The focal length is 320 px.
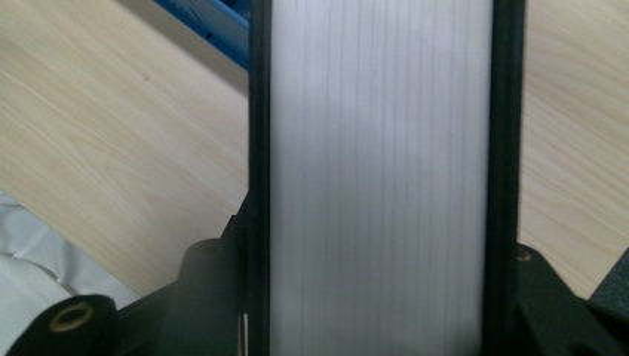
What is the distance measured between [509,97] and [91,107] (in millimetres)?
312

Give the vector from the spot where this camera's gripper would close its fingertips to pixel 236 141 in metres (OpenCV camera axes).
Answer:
(-0.073, -0.036, 0.154)

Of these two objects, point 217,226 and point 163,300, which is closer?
point 163,300

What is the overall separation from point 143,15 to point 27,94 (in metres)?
0.119

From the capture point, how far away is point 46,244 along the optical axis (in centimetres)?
28.1

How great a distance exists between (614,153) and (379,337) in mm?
303

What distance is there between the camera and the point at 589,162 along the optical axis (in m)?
0.256

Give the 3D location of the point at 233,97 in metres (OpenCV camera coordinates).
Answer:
(-0.066, -0.066, 0.266)

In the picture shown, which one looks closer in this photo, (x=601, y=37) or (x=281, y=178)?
(x=281, y=178)

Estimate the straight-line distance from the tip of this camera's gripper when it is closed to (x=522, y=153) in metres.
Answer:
0.217

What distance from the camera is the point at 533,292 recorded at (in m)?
0.064

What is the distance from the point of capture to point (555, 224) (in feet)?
0.847

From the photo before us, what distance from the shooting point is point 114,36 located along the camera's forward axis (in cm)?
26.9

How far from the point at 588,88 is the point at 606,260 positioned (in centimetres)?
13.9

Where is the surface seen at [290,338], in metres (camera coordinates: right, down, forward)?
(-0.005, 0.031, 0.062)

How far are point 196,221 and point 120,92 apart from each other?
12.6cm

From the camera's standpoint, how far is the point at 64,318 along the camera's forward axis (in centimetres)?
6.0

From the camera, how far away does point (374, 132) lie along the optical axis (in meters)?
0.058

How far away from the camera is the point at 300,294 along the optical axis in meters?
0.061

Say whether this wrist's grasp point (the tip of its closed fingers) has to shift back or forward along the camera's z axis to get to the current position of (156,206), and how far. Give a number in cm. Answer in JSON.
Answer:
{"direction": "forward", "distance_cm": 15.6}

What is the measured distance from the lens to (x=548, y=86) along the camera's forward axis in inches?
10.09

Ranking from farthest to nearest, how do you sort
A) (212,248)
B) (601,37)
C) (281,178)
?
(601,37), (212,248), (281,178)

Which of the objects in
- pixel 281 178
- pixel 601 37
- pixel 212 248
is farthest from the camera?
pixel 601 37

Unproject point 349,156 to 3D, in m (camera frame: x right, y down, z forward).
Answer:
(0.006, -0.004, 0.059)

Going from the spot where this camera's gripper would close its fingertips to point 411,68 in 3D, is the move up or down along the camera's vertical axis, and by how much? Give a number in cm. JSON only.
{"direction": "up", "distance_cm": 2.6}

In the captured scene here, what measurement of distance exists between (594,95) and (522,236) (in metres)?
0.125
